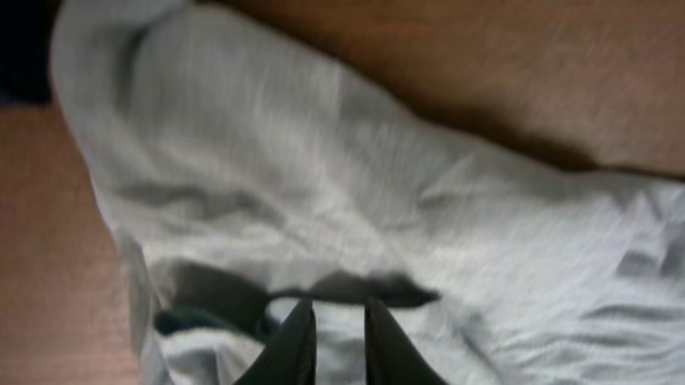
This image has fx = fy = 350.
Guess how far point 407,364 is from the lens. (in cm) 6.0 cm or so.
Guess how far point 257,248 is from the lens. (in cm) 12.4 cm or so.
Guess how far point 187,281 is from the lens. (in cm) 13.2 cm or so.
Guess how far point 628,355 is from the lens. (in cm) 16.1 cm or so.
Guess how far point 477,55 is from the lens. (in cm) 11.4 cm or so.
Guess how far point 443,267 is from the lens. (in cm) 12.2 cm or so.
